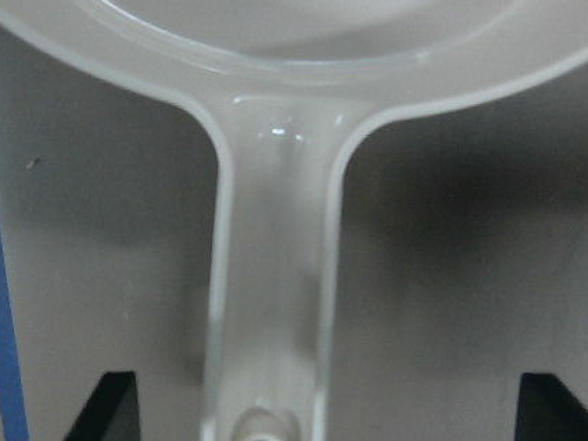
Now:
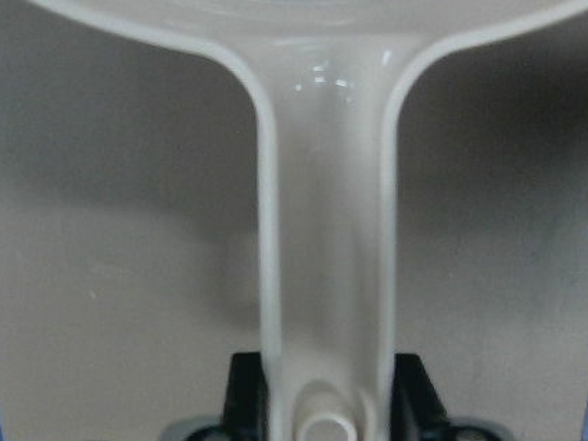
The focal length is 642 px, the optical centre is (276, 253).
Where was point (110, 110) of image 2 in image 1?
[148, 136]
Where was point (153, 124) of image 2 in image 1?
[187, 149]
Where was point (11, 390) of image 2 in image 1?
[43, 411]
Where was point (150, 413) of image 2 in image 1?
[178, 436]
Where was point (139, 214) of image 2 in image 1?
[172, 235]
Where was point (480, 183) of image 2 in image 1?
[499, 204]
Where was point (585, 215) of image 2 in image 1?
out of view
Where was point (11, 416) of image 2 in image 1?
[41, 438]
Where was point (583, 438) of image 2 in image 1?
out of view
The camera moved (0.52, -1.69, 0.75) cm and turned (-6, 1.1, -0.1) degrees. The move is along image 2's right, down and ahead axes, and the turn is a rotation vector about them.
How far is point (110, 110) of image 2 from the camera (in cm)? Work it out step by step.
In image 1: (148, 136)
Lens distortion: small
Without the rotation = (148, 136) rotated by (6, -1.1, 0.1) degrees = (132, 64)
Shift in y = 64 - 110 = -46 px
Pixels from centre = 64 - 253 = -189 px
Depth = (focal length * move down - pixels from centre * move ahead) / shift = (642 * (-1.69) - (-189) * 0.75) / (-46) = (-1084.98 - (-141.75)) / (-46) = -943.23 / (-46) = 20.5 cm
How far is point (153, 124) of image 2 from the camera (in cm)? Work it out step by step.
In image 1: (187, 149)
Lens distortion: small
Without the rotation = (187, 149) rotated by (6, -1.1, 0.1) degrees = (172, 78)
Shift in y = 78 - 124 = -46 px
Pixels from centre = 78 - 253 = -175 px
Depth = (focal length * move down - pixels from centre * move ahead) / shift = (642 * (-1.69) - (-175) * 0.75) / (-46) = (-1084.98 - (-131.25)) / (-46) = -953.73 / (-46) = 20.7 cm
